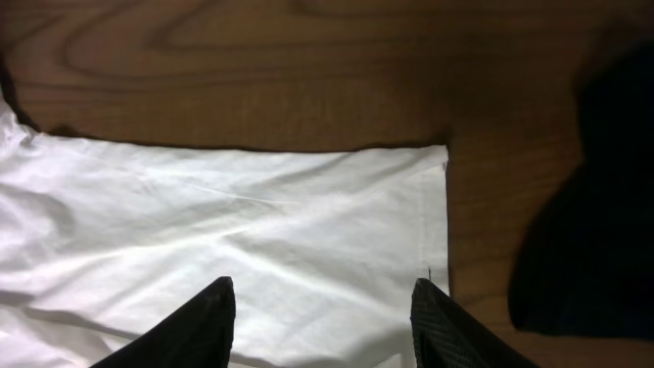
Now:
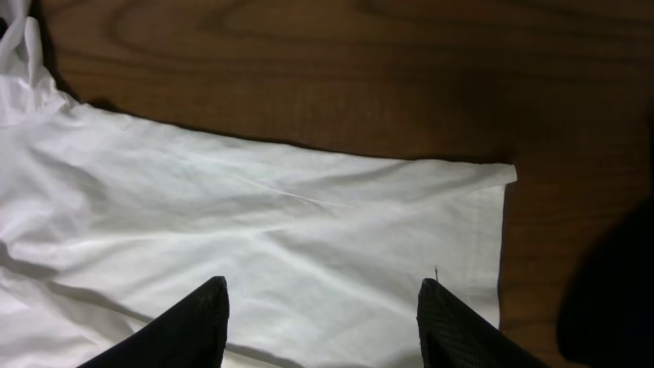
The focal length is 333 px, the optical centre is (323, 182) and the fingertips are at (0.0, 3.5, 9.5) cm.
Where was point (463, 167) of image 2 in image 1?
[401, 152]
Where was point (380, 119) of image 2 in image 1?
[322, 115]
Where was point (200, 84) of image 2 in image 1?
[151, 101]
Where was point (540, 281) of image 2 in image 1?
[488, 256]
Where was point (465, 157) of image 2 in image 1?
[405, 143]
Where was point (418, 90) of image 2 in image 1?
[355, 83]
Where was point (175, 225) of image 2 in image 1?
[139, 239]
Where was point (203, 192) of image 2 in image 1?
[164, 205]
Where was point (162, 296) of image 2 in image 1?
[134, 310]
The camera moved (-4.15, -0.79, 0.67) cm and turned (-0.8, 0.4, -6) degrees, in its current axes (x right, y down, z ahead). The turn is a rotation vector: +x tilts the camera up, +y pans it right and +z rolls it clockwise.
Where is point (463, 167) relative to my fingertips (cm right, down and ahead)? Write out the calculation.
Same point in image 1: (401, 152)
Lens distortion: small
Without the rotation = (401, 152) rotated by (0.8, -0.4, 6) degrees = (402, 156)
Disparity in x = 402 − 463 = -61 px
Pixels from centre = 402 − 323 = 79 px
Depth = (focal length × move right − pixels from centre × move ahead) ÷ disparity = (333 × (-4.15) − 79 × 0.67) ÷ (-61) = (-1381.95 − 52.93) ÷ (-61) = -1434.88 ÷ (-61) = 23.5 cm
Right of the camera = (x − centre x) × depth ÷ focal length = (463 − 323) × 23.5 ÷ 333 = 9.9 cm
Down from the camera = (y − centre y) × depth ÷ focal length = (167 − 182) × 23.5 ÷ 333 = -1.1 cm
Offset = (right, down, depth) − fingertips = (9.9, -1.1, 23.5) − (0.0, 3.5, 9.5) = (9.9, -4.6, 14.0) cm
Between the fingers? no
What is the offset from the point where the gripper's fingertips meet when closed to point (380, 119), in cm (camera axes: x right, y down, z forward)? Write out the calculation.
Same point in image 1: (322, 115)
Lens distortion: small
Without the rotation = (322, 115) rotated by (0.8, -0.4, 6) degrees = (327, 110)
Disparity in x = 327 − 380 = -53 px
Pixels from centre = 327 − 323 = 4 px
Depth = (focal length × move right − pixels from centre × move ahead) ÷ disparity = (333 × (-4.15) − 4 × 0.67) ÷ (-53) = (-1381.95 − 2.68) ÷ (-53) = -1384.63 ÷ (-53) = 26.1 cm
Right of the camera = (x − centre x) × depth ÷ focal length = (380 − 323) × 26.1 ÷ 333 = 4.5 cm
Down from the camera = (y − centre y) × depth ÷ focal length = (119 − 182) × 26.1 ÷ 333 = -4.9 cm
Offset = (right, down, depth) − fingertips = (4.5, -4.9, 26.1) − (0.0, 3.5, 9.5) = (4.5, -8.4, 16.6) cm
Between the fingers? no
